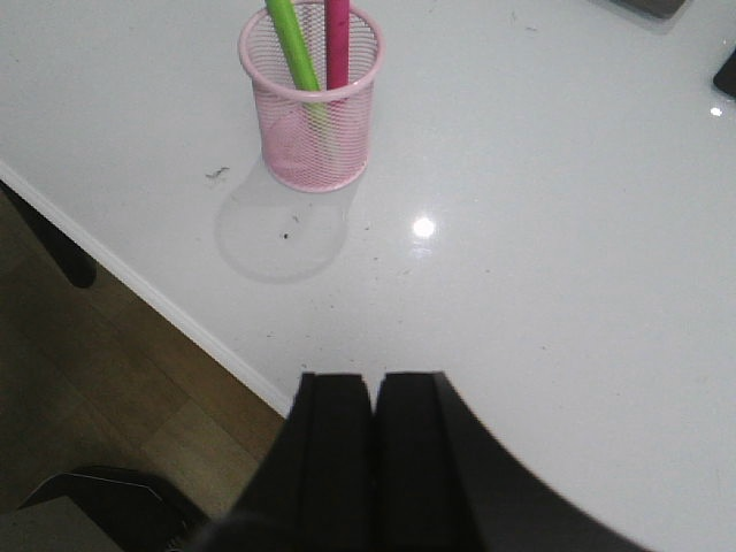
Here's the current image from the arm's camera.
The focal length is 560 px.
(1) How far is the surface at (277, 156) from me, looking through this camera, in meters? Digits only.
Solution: 0.392
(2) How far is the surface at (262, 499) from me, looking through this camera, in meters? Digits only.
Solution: 0.080
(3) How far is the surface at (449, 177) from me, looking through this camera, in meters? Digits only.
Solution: 0.426
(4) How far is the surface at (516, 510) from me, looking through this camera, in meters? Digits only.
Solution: 0.075
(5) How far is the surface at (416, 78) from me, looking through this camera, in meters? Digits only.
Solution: 0.474
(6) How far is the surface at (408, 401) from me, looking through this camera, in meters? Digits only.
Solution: 0.105
